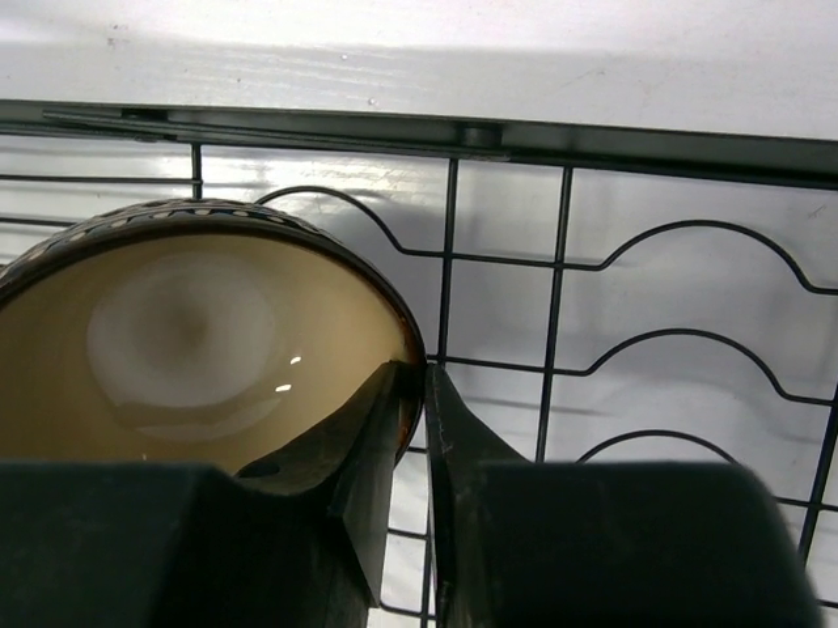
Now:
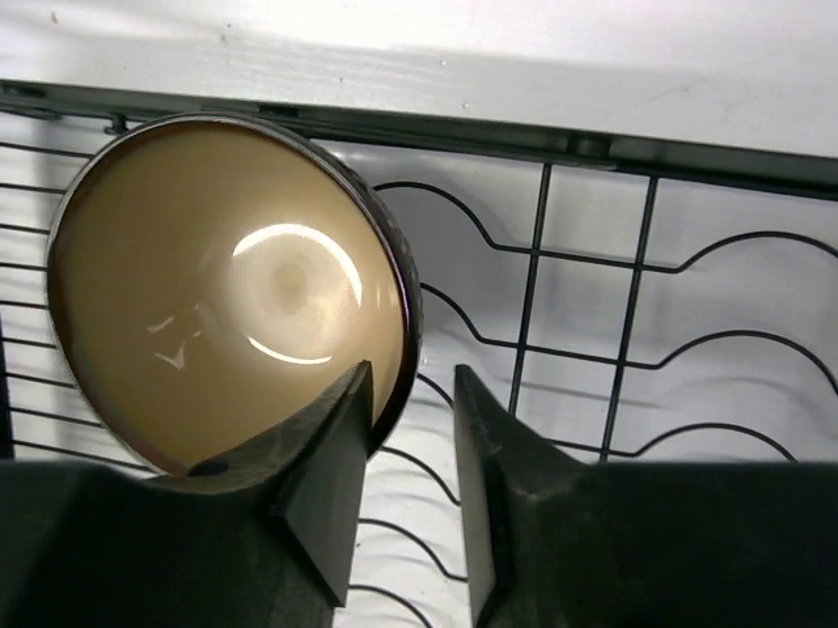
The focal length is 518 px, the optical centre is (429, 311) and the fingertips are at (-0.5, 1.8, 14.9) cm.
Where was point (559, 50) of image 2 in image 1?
[466, 37]
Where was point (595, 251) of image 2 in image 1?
[515, 251]
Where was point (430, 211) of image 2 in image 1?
[331, 216]
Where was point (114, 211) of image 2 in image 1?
out of view
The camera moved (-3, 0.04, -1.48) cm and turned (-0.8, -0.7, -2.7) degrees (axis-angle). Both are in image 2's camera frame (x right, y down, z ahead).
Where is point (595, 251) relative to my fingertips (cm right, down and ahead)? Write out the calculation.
Same point in image 1: (515, 251)
Lens distortion: small
Corrected for the turn = (515, 251) rotated by (0.8, 0.7, 2.7) degrees = (525, 248)
Disparity in x = 525 - 595 = -70 px
Pixels from centre = 525 - 429 = 96 px
Depth = (focal length · move right - pixels from centre · move ahead) / disparity = (518 · (-3) - 96 · (-1.48)) / (-70) = (-1554 - (-142.08)) / (-70) = -1411.92 / (-70) = 20.2 cm
Right of the camera = (x - centre x) · depth / focal length = (595 - 429) · 20.2 / 518 = 6.5 cm
Down from the camera = (y - centre y) · depth / focal length = (251 - 311) · 20.2 / 518 = -2.3 cm
Offset = (right, down, depth) - fingertips = (6.5, -2.3, 20.2) - (-0.5, 1.8, 14.9) = (7.0, -4.1, 5.3) cm
Is that point where the fingertips would close? no
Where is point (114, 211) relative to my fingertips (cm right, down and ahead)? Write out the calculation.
Same point in image 1: out of view, so can't triangulate
Depth by eye ≈ 14.6 cm
Right of the camera = (x - centre x) · depth / focal length = (114 - 429) · 14.6 / 518 = -8.9 cm
Down from the camera = (y - centre y) · depth / focal length = (211 - 311) · 14.6 / 518 = -2.8 cm
Offset = (right, down, depth) - fingertips = (-8.9, -2.8, 14.6) - (-0.5, 1.8, 14.9) = (-8.4, -4.6, -0.3) cm
Is that point where the fingertips would close? no
